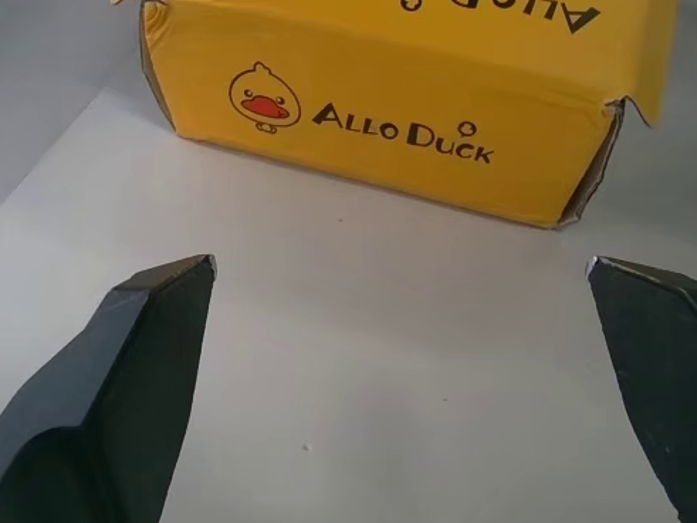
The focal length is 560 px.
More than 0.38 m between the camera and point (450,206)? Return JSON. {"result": false}
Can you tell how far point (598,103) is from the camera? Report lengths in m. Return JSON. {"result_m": 0.175}
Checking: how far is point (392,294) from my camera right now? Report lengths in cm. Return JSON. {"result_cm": 20.5}
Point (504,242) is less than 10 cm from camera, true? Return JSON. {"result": false}
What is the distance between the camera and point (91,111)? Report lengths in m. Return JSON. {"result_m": 0.250}
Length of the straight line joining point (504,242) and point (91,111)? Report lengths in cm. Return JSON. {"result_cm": 18.9}
